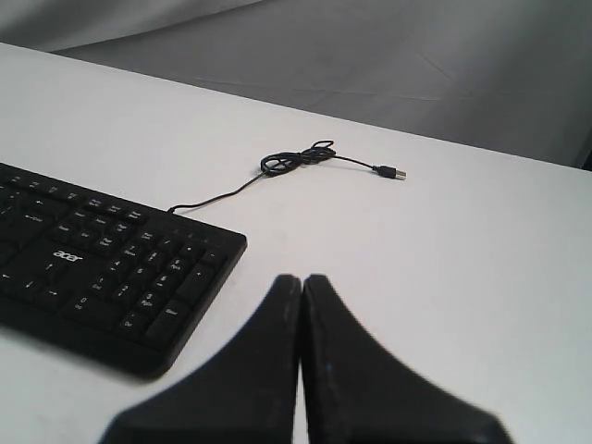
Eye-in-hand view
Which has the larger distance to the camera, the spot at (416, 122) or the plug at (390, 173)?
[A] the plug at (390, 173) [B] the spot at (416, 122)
B
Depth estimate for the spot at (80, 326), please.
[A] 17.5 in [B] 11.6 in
B
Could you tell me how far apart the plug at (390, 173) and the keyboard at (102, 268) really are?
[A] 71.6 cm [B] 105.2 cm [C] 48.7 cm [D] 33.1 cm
D
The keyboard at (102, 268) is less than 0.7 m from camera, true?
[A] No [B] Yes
B
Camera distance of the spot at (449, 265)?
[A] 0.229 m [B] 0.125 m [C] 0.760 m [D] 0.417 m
D
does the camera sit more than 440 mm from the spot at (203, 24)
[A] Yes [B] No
A
